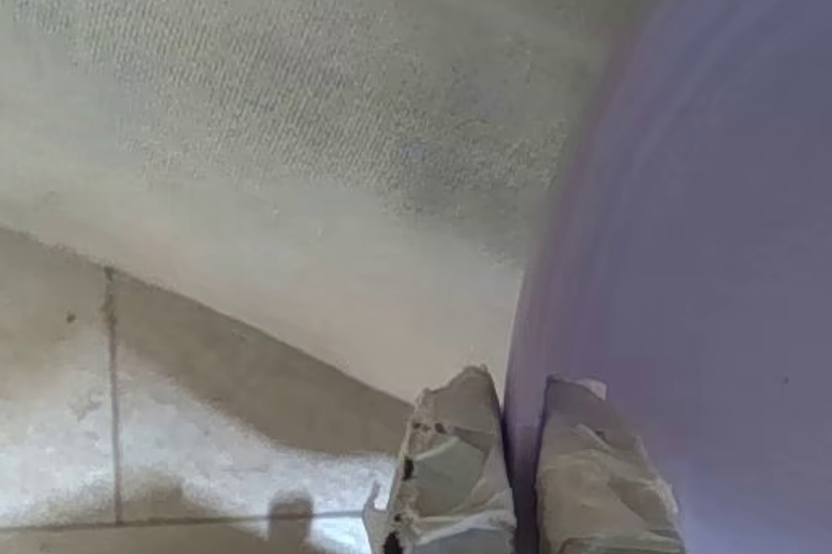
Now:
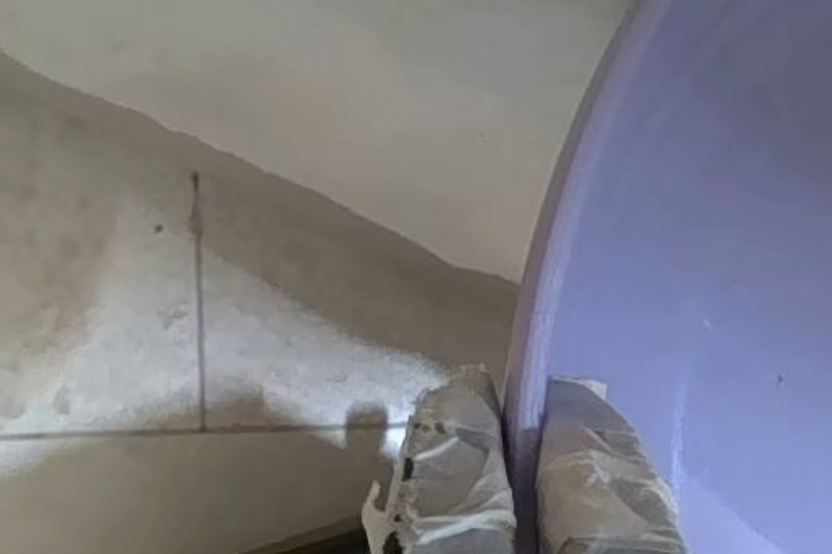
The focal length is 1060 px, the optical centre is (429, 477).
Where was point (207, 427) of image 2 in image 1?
[123, 520]
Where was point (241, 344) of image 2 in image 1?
[158, 435]
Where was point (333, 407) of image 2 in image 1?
[255, 498]
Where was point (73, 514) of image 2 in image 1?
out of view
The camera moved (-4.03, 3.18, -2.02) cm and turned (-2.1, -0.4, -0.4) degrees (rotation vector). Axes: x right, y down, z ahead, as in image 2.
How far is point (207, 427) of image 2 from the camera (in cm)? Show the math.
Same point in image 1: (123, 520)
Lens distortion: small
Corrected for the turn = (123, 520) rotated by (2.1, 0.4, 0.4) degrees = (131, 479)
Shift in x = 131 − 207 = -76 px
Pixels from centre = 131 − 429 = -298 px
Depth = (focal length × move right − pixels from centre × move ahead) / shift = (1060 × (-4.03) − (-298) × (-2.02)) / (-76) = (-4271.8 − 601.96) / (-76) = -4873.76 / (-76) = 64.1 cm
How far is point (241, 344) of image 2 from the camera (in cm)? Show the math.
Same point in image 1: (158, 435)
Lens distortion: small
Corrected for the turn = (158, 435) rotated by (2.1, 0.4, 0.4) degrees = (166, 394)
Shift in x = 166 − 241 = -75 px
Pixels from centre = 166 − 429 = -263 px
Depth = (focal length × move right − pixels from centre × move ahead) / shift = (1060 × (-4.03) − (-263) × (-2.02)) / (-75) = (-4271.8 − 531.26) / (-75) = -4803.06 / (-75) = 64.0 cm
